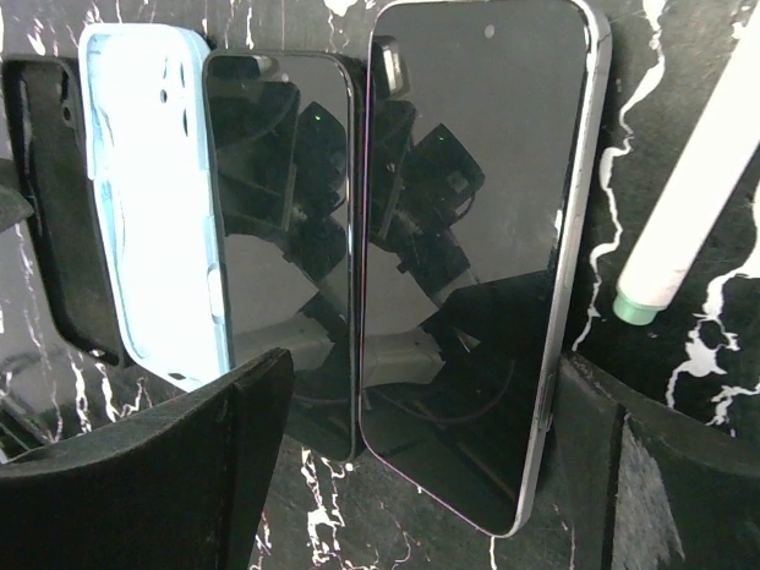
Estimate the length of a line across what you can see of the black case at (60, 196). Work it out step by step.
True span ≈ 16.0 cm
Endpoints: (35, 56), (88, 352)
Span in the image = √((88 - 35)² + (352 - 56)²) = 301 px
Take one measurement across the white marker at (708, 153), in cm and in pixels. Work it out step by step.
True span ≈ 1.3 cm
Endpoints: (688, 143), (743, 171)
Span in the image = √((743 - 688)² + (171 - 143)²) = 62 px
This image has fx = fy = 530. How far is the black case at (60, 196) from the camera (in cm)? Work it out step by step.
Distance from the camera = focal length · true span / span in the image = 530 · 16.0 / 301 = 28.2 cm
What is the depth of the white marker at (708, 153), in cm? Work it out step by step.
Distance from the camera = focal length · true span / span in the image = 530 · 1.3 / 62 = 11.1 cm
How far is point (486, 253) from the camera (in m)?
0.141
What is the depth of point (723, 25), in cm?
11.1
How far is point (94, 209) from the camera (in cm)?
26.4
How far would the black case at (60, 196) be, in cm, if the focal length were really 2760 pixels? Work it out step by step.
Distance from the camera = focal length · true span / span in the image = 2760 · 16.0 / 301 = 146.7 cm
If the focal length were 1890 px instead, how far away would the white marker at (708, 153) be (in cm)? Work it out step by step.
Distance from the camera = focal length · true span / span in the image = 1890 · 1.3 / 62 = 39.6 cm
